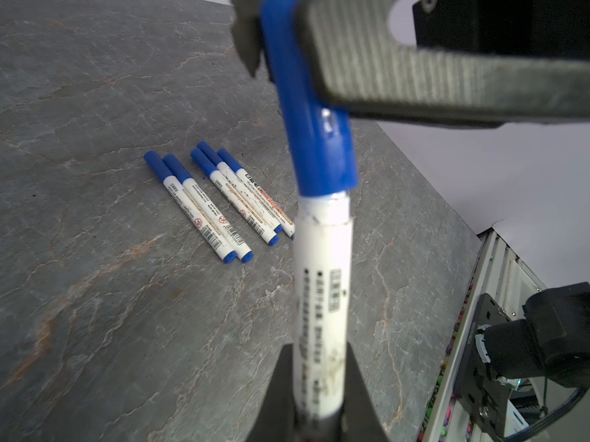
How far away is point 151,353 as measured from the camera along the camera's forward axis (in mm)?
196

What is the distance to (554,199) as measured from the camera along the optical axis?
46.5 cm

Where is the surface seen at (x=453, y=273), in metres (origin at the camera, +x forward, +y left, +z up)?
(0.404, -0.268, -0.083)

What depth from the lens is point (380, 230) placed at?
0.379 m

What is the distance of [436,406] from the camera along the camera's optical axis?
27.3 cm

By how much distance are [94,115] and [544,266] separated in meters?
0.833

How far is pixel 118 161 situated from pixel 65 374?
0.573 feet

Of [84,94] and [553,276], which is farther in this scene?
[553,276]

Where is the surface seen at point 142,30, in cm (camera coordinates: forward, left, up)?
(37.6, 22.2, 26.1)

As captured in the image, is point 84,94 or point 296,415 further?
point 84,94

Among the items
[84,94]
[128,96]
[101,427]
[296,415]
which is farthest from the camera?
[128,96]

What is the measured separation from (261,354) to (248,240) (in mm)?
108

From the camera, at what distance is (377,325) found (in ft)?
0.955

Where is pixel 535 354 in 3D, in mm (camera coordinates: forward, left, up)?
(273, -281, -146)

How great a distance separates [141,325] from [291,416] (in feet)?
0.608

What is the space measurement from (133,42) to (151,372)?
39.0cm

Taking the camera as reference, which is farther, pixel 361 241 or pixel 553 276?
pixel 553 276

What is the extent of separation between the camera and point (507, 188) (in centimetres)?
50.0

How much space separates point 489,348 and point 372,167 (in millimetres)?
311

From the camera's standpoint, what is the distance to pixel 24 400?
16.2 cm

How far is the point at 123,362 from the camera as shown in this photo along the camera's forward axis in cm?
18.8

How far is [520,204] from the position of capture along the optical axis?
50.1cm

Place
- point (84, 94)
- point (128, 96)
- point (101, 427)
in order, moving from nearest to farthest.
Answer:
1. point (101, 427)
2. point (84, 94)
3. point (128, 96)
